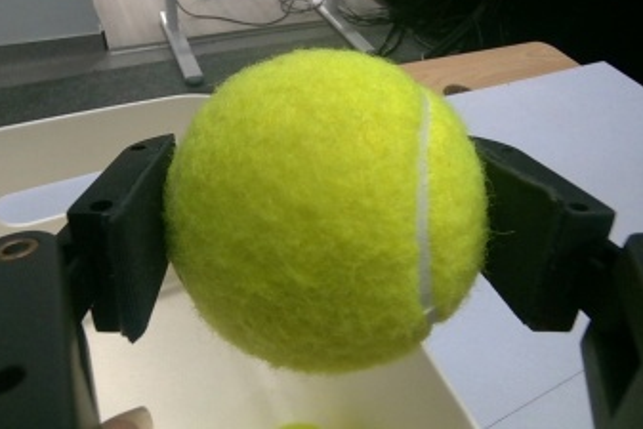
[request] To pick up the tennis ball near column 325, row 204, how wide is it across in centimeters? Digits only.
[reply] 6.8
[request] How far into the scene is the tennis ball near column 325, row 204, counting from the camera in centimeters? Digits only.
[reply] 7.1
